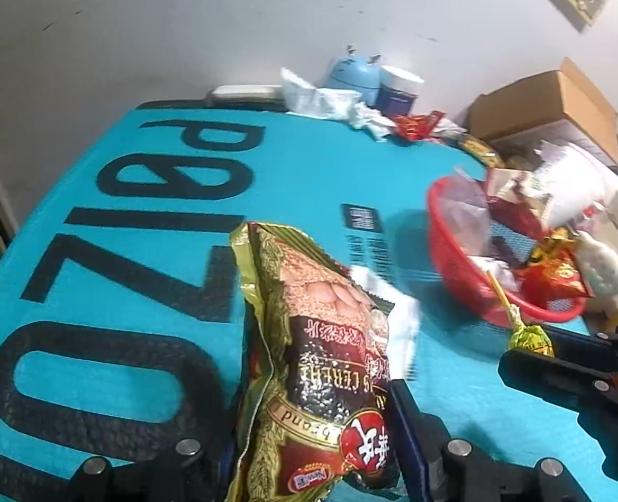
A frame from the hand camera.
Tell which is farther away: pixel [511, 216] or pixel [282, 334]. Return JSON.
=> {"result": "pixel [511, 216]"}
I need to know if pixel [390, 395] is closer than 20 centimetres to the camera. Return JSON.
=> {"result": true}
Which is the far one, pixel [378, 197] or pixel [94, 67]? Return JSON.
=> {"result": "pixel [94, 67]"}
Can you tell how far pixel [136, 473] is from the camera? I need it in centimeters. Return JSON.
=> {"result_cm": 6}
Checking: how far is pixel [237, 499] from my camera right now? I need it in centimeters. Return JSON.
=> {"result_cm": 6}
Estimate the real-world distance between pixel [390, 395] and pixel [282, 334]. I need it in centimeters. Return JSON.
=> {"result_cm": 4}
